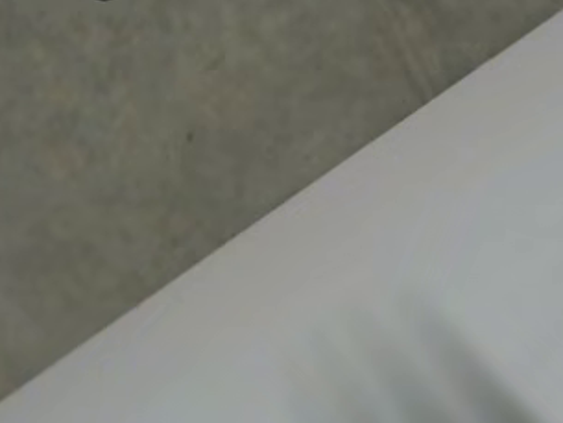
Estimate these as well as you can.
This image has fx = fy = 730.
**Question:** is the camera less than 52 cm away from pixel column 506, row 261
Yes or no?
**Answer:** Yes

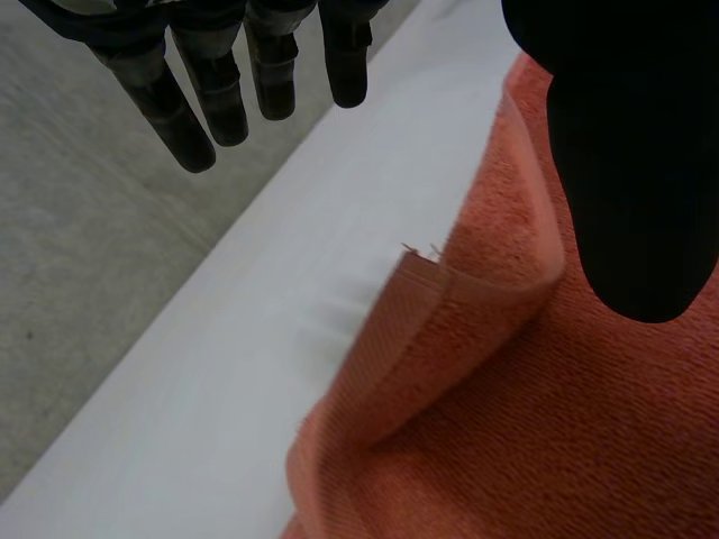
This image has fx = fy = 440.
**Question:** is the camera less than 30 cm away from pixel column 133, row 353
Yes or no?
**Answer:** No

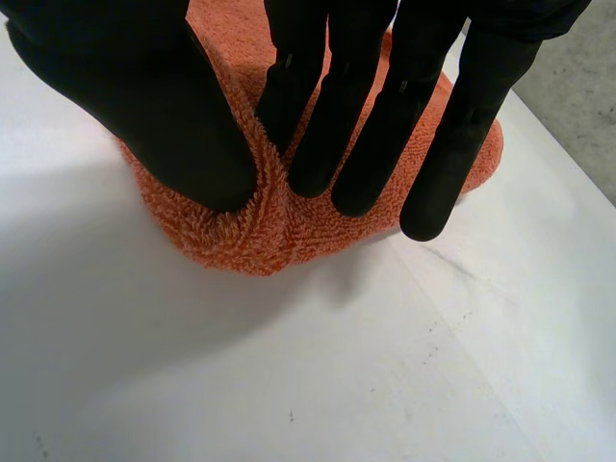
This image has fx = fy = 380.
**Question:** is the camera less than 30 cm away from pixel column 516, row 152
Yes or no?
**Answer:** No

